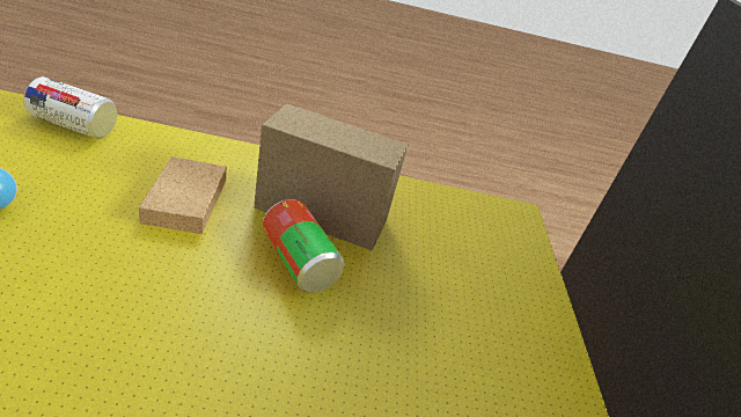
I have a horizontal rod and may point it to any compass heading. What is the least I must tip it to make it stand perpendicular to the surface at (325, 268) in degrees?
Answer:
0
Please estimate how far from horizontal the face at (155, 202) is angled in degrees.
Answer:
0
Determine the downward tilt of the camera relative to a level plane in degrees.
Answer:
36
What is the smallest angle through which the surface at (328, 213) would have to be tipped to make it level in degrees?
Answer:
90
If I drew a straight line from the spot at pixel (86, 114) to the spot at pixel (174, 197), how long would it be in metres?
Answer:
0.22
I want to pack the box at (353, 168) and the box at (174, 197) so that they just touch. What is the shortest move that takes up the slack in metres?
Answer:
0.05
